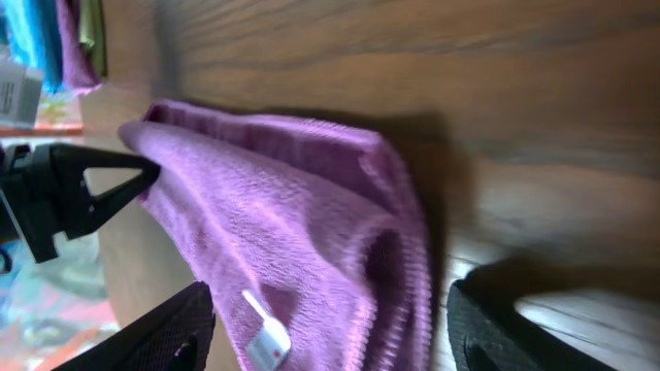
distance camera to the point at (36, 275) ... 102.8 centimetres.
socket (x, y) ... No socket in this image.
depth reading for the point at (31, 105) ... 21.8 centimetres.
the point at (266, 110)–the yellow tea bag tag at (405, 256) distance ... Can't see any yellow tea bag tag.
